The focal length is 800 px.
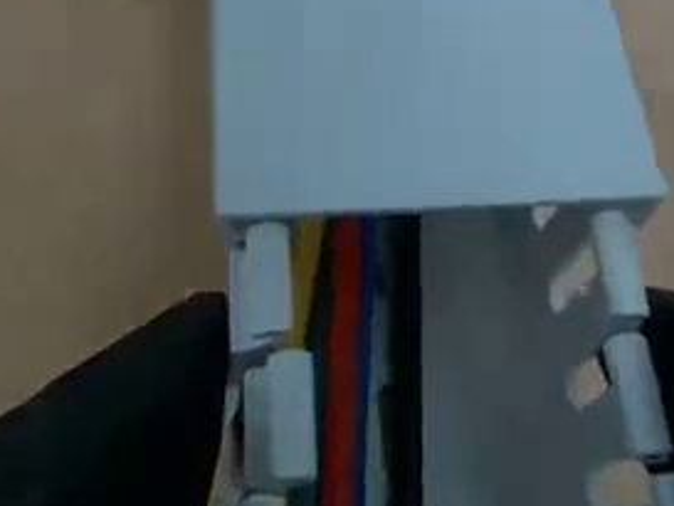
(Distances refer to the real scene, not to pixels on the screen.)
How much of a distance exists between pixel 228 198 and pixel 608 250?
0.128ft

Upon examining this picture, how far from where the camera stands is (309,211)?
7.9 cm

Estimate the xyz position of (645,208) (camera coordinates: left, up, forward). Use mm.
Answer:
(-32, 5, 83)

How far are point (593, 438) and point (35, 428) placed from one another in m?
0.055

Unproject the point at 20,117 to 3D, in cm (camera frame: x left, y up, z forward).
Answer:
(5.4, 2.4, 13.7)

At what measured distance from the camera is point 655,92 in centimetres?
17.8

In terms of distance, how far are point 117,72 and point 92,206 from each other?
28 millimetres

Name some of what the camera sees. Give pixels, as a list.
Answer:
- cables (341, 401)

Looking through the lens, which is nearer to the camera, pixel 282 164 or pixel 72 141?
pixel 282 164

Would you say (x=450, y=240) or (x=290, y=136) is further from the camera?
(x=450, y=240)

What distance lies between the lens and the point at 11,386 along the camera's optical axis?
12.0 cm

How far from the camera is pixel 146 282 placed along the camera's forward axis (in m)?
0.131

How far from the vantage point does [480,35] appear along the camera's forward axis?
0.294 ft

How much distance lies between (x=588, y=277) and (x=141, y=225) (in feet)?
0.254

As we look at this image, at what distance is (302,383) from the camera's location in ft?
0.251

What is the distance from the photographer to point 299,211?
3.10 inches

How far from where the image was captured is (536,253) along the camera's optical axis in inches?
3.66
